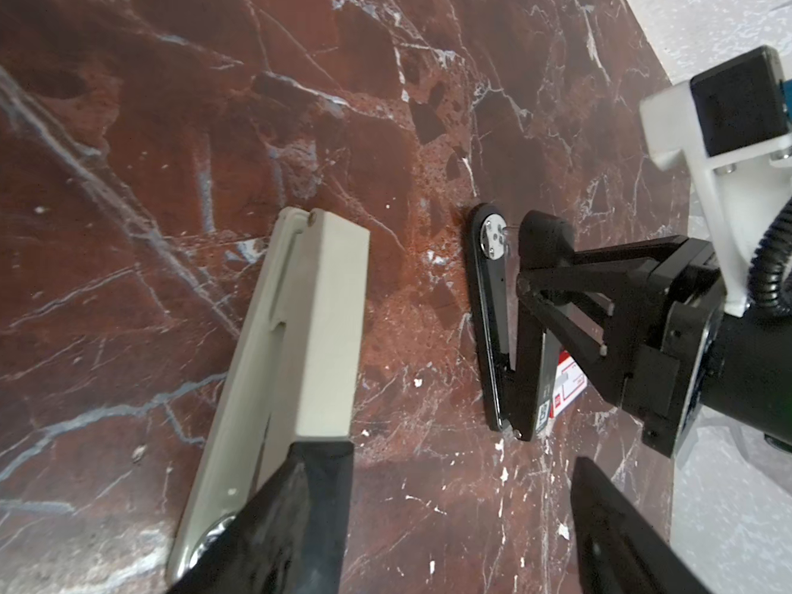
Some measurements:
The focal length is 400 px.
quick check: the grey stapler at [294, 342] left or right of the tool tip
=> left
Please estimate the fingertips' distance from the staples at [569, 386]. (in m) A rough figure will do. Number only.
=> 0.31
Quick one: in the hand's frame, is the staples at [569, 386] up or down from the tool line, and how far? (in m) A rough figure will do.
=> 0.18 down
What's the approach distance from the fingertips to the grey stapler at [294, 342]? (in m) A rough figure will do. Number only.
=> 0.06
